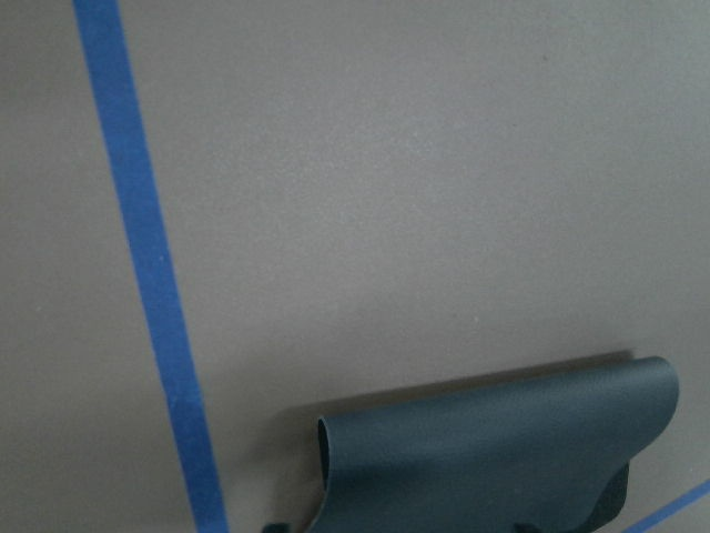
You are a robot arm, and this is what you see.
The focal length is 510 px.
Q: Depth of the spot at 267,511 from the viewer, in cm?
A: Looks like 18.3 cm.
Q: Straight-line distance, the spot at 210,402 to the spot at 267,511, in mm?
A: ~50 mm
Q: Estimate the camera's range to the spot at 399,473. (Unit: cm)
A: 17.6 cm.
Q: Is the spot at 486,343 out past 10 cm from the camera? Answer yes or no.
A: yes
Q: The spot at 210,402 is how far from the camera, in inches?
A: That's 6.5 in.
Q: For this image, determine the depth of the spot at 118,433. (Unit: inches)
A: It's about 6.1 in away.
